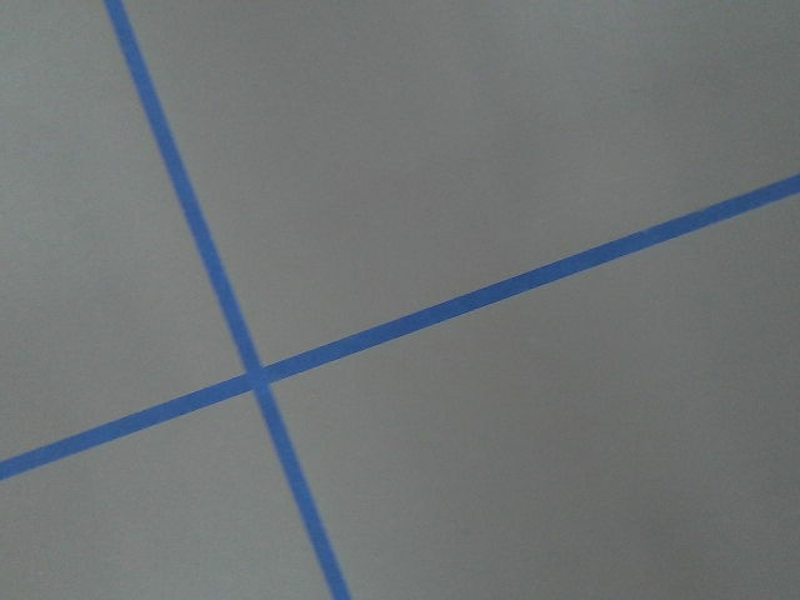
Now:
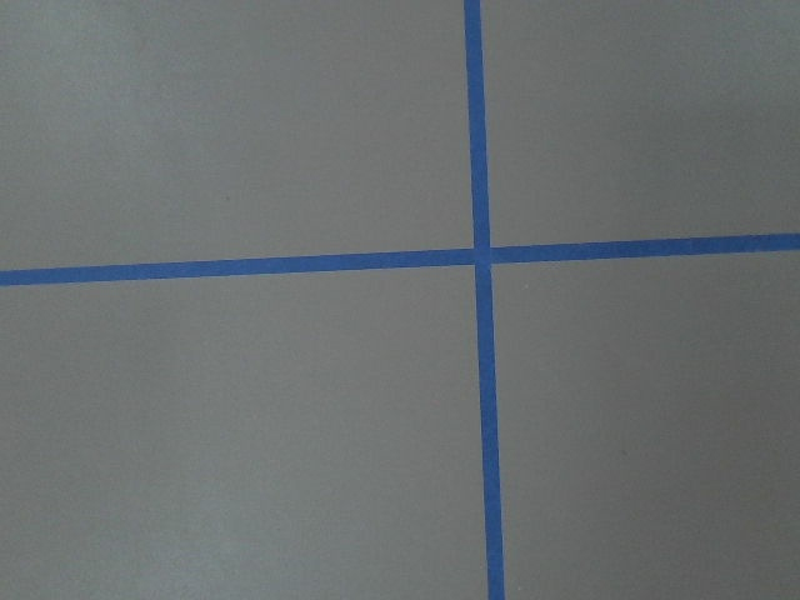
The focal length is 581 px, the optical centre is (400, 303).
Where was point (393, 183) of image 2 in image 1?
[142, 330]
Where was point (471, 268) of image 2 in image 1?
[251, 393]
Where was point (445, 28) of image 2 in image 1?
[146, 155]
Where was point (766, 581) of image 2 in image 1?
out of view
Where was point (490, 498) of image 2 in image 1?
out of view
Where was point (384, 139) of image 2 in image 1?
[118, 287]
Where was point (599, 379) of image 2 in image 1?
[414, 466]
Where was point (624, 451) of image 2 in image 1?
[462, 531]
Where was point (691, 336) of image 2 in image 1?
[490, 394]
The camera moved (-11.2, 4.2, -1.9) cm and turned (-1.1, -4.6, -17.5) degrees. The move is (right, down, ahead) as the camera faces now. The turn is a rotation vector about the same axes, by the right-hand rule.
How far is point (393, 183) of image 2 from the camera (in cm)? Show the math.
Same point in image 1: (142, 330)
Lens distortion: small
Without the rotation = (142, 330) rotated by (1.1, 4.6, 17.5) degrees = (201, 249)
Disparity in x = 201 − 393 = -192 px
Pixels from centre = 201 − 400 = -199 px
Depth = (focal length × move right − pixels from centre × move ahead) ÷ disparity = (581 × (-11.2) − (-199) × (-1.9)) ÷ (-192) = (-6507.2 − 378.1) ÷ (-192) = -6885.3 ÷ (-192) = 35.9 cm
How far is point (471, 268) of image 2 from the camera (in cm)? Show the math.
Same point in image 1: (251, 393)
Lens distortion: small
Without the rotation = (251, 393) rotated by (1.1, 4.6, 17.5) degrees = (281, 339)
Disparity in x = 281 − 471 = -190 px
Pixels from centre = 281 − 400 = -119 px
Depth = (focal length × move right − pixels from centre × move ahead) ÷ disparity = (581 × (-11.2) − (-119) × (-1.9)) ÷ (-190) = (-6507.2 − 226.1) ÷ (-190) = -6733.3 ÷ (-190) = 35.4 cm
